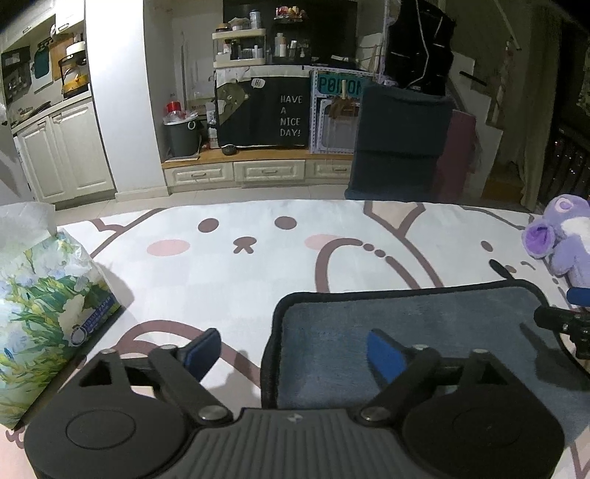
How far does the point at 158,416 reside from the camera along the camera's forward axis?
5.4 centimetres

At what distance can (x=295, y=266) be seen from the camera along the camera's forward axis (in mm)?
259

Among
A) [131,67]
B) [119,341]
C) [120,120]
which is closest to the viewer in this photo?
[119,341]

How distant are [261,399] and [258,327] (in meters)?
0.063

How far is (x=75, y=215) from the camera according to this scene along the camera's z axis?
5.440ft

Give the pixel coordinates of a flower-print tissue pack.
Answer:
[40, 317]

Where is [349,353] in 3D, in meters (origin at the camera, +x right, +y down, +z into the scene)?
(0.039, 0.059, 0.184)

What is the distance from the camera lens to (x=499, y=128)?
5.218 ft

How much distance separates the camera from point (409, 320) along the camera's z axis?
0.677 feet

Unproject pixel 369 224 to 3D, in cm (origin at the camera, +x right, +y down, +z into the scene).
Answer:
(8.8, -5.2, 31.2)

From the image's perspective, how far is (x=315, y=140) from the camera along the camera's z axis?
167.7 centimetres

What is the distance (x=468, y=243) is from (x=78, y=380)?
1.248ft

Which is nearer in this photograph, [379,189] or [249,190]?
[379,189]

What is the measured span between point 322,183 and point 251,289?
5.844 feet

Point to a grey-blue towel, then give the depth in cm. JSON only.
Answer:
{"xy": [406, 325], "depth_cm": 20.2}

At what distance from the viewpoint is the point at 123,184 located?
5.591 feet

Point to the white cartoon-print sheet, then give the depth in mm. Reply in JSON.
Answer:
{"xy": [258, 273], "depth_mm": 251}

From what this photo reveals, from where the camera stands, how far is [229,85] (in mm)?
1433

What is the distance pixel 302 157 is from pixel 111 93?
1.392m

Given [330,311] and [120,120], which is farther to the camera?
[120,120]
